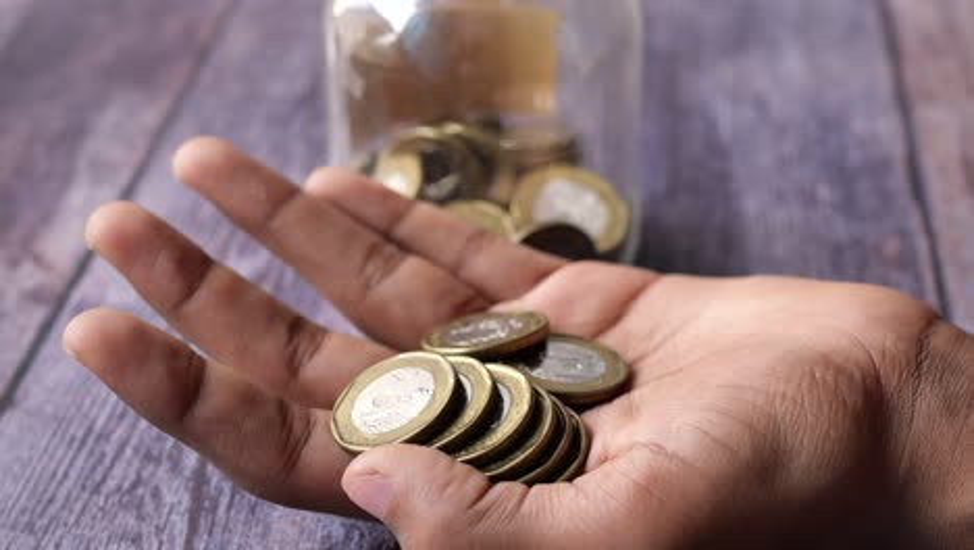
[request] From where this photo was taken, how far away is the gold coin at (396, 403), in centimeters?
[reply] approx. 38.7 cm
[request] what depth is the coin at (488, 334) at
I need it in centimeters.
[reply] approx. 42.8 cm
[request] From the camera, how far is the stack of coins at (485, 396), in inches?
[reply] approx. 15.0 in
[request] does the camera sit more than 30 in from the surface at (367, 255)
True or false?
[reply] false
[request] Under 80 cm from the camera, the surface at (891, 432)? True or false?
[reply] true
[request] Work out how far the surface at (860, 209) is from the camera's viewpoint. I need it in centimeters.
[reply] approx. 55.1 cm
